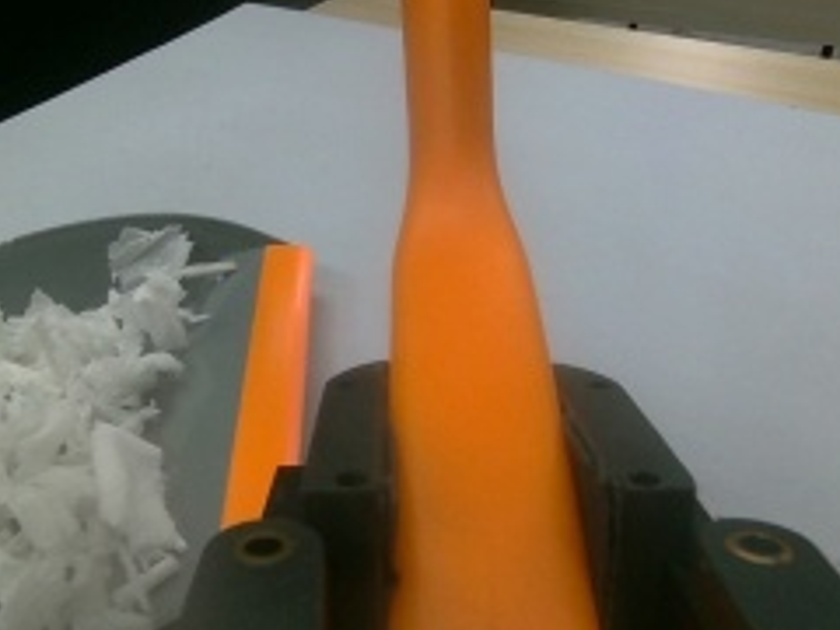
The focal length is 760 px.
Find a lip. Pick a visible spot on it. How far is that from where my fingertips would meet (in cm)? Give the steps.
Where the fingertips would meet: at (461, 424), depth ≈ 11.2 cm
Lip: at (274, 383), depth ≈ 22.6 cm
Ahead = object depth - fingertip depth = 22.6 - 11.2 = 11.4 cm
Right of the fingertips ≈ -4.6 cm
Down from the fingertips ≈ -0.6 cm
Distance = √(ahead² + right² + down²) = √(11.4² + (-4.6)² + (-0.6)²) = 12.3 cm
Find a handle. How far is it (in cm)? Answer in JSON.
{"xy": [484, 397], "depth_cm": 9.6}
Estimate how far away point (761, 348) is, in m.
0.233
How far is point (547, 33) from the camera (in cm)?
48.1
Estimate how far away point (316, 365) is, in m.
0.258
